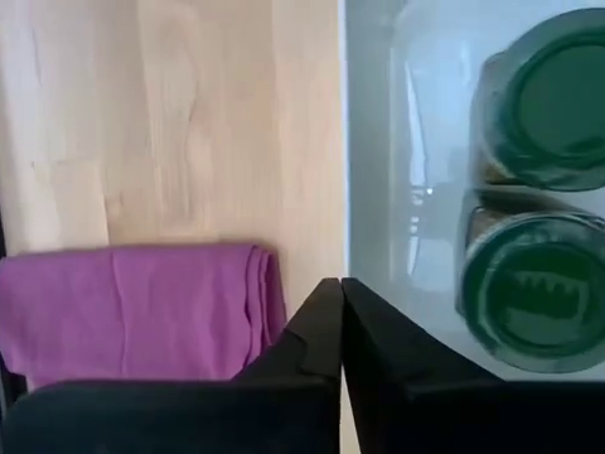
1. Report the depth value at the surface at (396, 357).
6.4 cm
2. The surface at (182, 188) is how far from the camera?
27.3 cm
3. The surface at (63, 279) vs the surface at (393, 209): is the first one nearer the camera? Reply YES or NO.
NO
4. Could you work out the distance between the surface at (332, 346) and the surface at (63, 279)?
29.7 cm
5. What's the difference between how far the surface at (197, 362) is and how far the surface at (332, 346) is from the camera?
20.2 cm
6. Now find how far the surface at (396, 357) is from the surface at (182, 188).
23.5 cm
